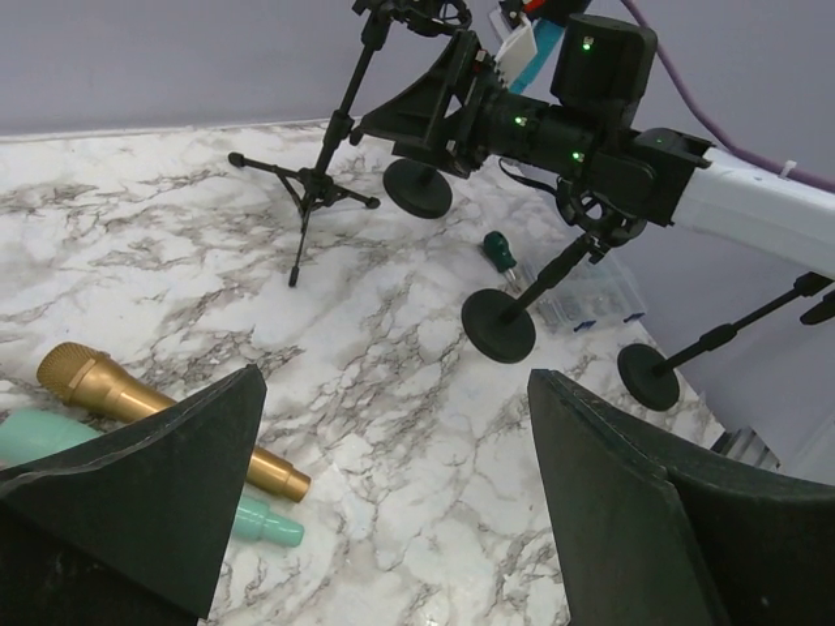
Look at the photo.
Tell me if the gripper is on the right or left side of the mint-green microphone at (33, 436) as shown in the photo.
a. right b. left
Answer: a. right
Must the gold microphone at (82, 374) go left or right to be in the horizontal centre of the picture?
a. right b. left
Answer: a. right
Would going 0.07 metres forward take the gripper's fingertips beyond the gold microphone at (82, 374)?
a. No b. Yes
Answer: a. No
